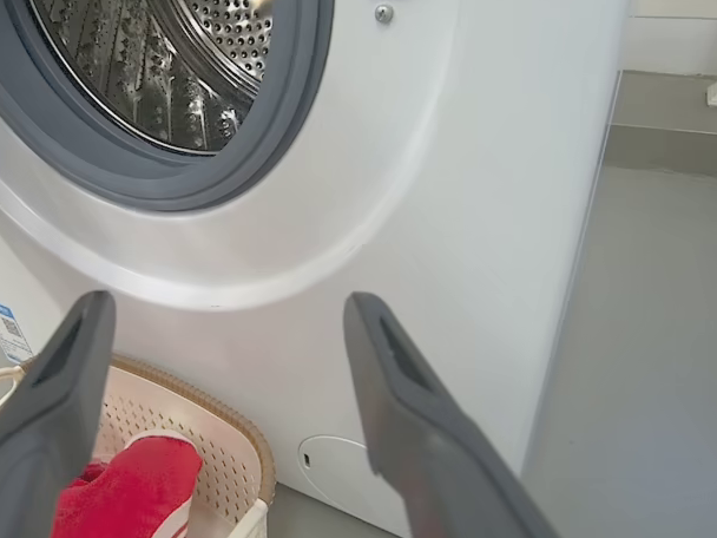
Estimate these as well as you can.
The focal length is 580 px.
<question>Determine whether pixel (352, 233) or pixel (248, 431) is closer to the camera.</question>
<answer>pixel (352, 233)</answer>
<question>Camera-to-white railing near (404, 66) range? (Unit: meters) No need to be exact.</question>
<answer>no white railing visible</answer>
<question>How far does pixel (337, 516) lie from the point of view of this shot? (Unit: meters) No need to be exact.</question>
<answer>0.53 m</answer>
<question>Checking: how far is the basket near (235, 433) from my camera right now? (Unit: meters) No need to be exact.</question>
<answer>0.45 m</answer>
